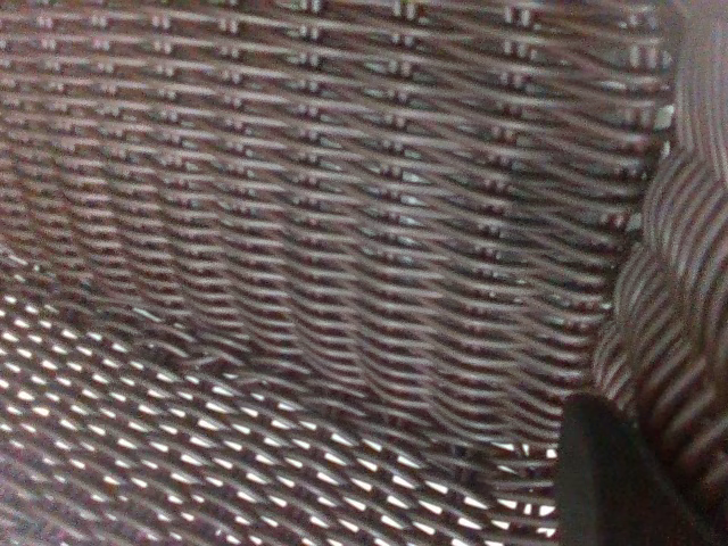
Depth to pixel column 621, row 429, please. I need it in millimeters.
about 111 millimeters
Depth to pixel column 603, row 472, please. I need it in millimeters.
about 99 millimeters
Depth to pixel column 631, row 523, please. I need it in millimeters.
about 87 millimeters
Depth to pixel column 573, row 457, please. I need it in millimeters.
about 112 millimeters
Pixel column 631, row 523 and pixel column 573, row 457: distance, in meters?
about 0.025 meters
